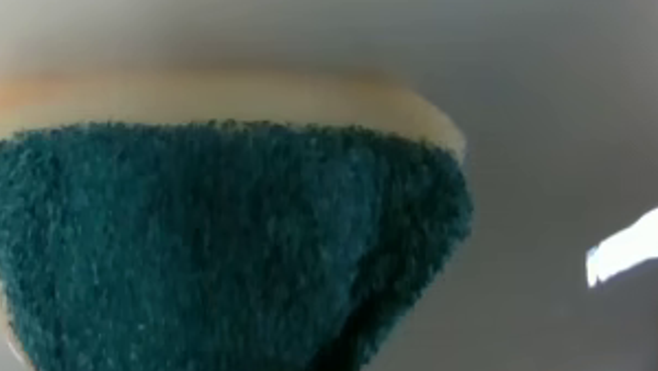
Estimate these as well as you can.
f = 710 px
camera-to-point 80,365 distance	7.8 cm.
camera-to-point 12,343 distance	9.1 cm.
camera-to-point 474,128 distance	10.1 cm.
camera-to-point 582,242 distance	11.1 cm.
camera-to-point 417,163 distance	8.9 cm.
